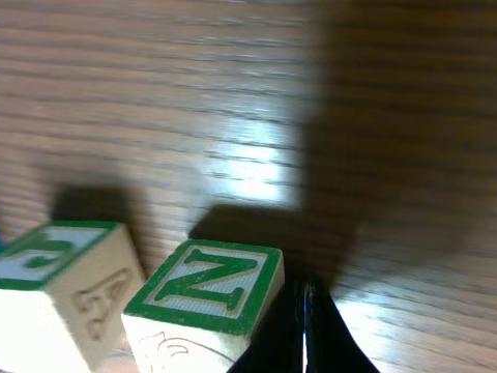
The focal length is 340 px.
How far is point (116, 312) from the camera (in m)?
0.092
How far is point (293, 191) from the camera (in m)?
0.082
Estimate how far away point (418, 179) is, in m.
0.075
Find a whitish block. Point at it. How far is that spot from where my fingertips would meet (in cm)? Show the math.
Where the fingertips would meet: pixel (298, 308), depth ≈ 9.5 cm
Whitish block: pixel (193, 312), depth ≈ 7.2 cm
Ahead = object depth − fingertip depth = 7.2 − 9.5 = -2.3 cm
Right of the fingertips ≈ -2.3 cm
Down from the fingertips ≈ -0.8 cm
Straight-line distance = √(ahead² + right² + down²) = √((-2.3)² + (-2.3)² + (-0.8)²) = 3.3 cm
